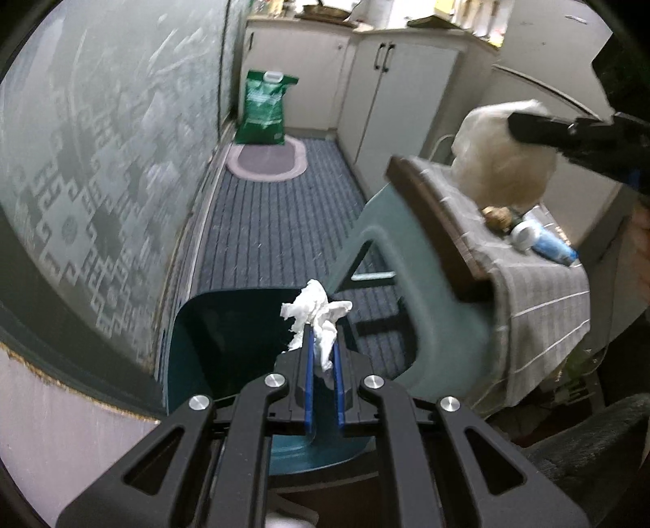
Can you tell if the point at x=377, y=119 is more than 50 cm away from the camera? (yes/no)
yes

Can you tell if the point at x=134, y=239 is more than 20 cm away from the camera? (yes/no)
yes

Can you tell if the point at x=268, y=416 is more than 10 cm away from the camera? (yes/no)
no

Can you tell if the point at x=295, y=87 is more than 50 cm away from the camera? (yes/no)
yes

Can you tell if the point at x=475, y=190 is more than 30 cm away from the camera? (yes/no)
no

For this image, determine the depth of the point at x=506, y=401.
The camera is 126 mm from the point at x=506, y=401.

